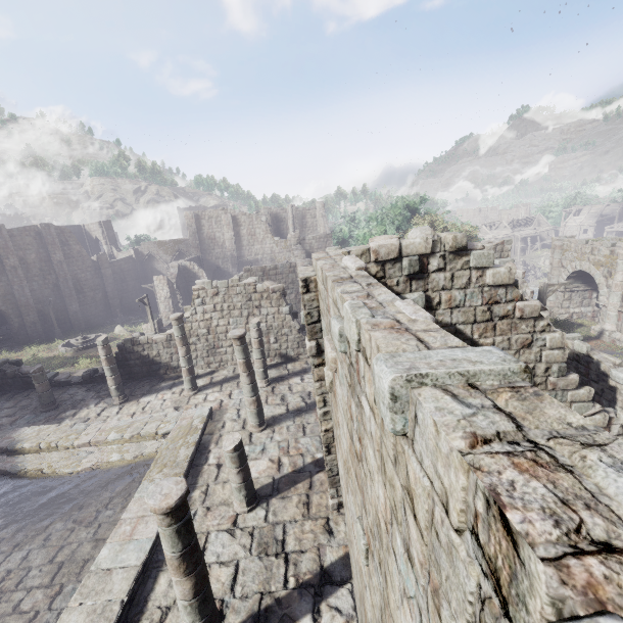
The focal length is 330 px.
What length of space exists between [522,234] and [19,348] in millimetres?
93168

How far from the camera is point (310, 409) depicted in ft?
44.8

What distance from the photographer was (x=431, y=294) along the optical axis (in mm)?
7547

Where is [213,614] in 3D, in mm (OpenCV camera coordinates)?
(-1692, 5260, 5604)

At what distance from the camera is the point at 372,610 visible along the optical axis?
4.01 meters

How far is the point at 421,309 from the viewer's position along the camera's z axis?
3099 millimetres

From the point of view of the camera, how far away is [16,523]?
9764mm

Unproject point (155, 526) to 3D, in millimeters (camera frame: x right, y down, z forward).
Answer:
(-4062, 5614, 8470)

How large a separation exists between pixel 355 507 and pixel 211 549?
5640mm

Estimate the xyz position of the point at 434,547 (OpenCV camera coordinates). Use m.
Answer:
(0.57, 1.09, 1.48)

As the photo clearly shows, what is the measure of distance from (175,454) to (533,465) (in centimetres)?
1208

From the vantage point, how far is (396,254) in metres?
7.15

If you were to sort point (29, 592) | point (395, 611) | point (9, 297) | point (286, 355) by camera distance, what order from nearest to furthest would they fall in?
point (395, 611) < point (29, 592) < point (286, 355) < point (9, 297)

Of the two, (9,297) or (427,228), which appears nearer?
(427,228)

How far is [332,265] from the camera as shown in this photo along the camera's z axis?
5.88 meters

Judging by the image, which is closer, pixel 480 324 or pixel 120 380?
pixel 480 324

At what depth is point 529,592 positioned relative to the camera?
33.0 inches

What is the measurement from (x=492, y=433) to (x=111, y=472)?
45.4ft

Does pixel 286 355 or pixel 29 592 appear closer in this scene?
pixel 29 592

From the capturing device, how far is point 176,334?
14902 mm

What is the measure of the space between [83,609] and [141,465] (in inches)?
203

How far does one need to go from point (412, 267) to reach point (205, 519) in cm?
861

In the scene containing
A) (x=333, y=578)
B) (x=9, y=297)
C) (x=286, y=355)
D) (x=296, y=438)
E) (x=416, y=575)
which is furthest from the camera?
(x=9, y=297)
